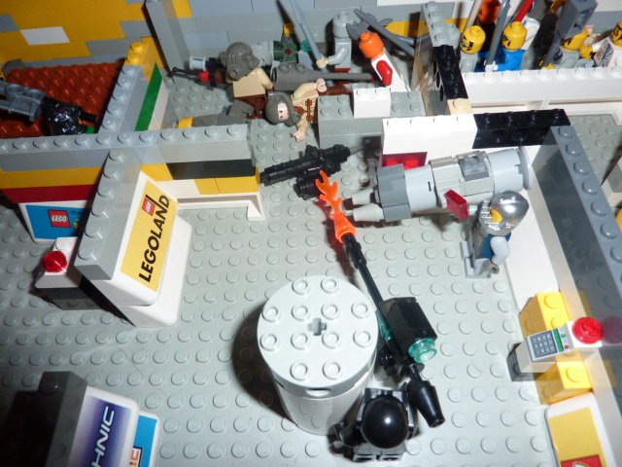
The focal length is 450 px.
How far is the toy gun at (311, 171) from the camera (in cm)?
20.6
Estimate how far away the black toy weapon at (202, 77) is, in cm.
24.9
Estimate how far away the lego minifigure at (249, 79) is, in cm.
22.0
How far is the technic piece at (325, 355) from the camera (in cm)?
13.6
